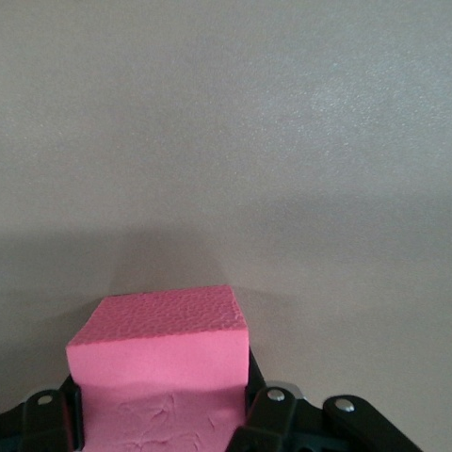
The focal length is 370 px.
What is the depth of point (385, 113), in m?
0.163
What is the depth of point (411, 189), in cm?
16.7
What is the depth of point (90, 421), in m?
0.120
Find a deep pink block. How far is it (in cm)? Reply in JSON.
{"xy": [158, 358], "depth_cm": 11.7}
